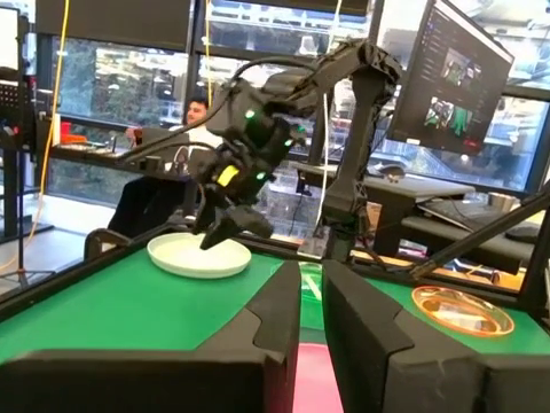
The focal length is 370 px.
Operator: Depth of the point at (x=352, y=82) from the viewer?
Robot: 646 mm
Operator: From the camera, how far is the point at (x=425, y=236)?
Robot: 984 mm
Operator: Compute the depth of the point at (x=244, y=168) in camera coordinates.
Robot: 489 mm
